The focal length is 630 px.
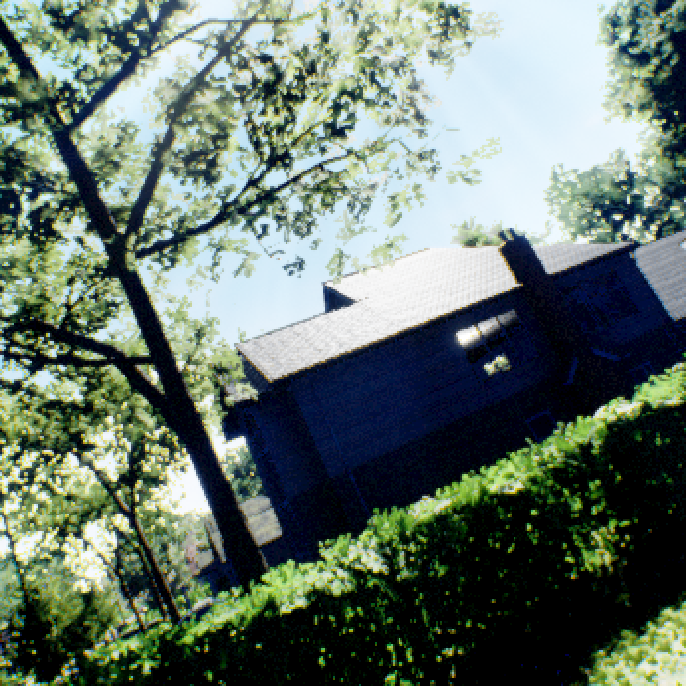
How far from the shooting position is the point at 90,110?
876 cm

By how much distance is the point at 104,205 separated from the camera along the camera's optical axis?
9.53 metres

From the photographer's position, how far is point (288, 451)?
2019 cm

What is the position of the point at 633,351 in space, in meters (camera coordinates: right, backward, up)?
(10.98, -24.04, -0.25)

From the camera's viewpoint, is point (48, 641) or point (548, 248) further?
point (48, 641)

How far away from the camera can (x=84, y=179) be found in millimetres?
9167

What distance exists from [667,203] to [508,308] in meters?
56.1

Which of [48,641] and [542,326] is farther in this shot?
[48,641]

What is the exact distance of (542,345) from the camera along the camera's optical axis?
23.1 meters

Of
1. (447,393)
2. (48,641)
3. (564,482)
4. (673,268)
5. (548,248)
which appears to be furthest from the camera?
(48,641)

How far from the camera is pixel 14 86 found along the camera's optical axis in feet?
22.7

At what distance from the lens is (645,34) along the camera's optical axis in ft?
159

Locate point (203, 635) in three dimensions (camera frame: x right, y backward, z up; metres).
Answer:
(-1.84, -8.73, -3.81)

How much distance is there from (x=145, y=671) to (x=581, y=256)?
71.6 feet

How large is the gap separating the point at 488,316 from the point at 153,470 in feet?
89.6

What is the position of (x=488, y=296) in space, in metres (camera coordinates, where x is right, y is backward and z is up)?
(5.32, -23.06, 1.78)

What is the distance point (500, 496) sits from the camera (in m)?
10.4

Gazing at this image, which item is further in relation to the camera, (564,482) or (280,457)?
(280,457)

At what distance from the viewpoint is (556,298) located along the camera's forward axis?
2327cm

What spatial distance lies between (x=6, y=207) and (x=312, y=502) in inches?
512

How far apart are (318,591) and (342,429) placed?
1100cm

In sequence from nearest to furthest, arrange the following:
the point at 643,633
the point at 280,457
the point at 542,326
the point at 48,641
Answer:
the point at 643,633 < the point at 280,457 < the point at 542,326 < the point at 48,641

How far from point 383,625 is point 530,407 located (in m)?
14.3
